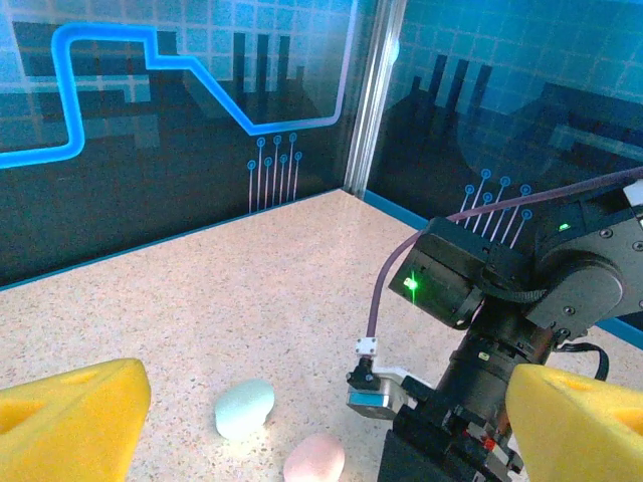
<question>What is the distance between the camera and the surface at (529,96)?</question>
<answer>61.3 cm</answer>
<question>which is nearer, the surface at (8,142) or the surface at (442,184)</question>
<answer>the surface at (8,142)</answer>
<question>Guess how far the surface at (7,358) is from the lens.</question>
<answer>39.4 cm</answer>
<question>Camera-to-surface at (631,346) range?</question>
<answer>54.5 cm</answer>
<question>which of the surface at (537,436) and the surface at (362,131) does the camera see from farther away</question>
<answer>the surface at (362,131)</answer>
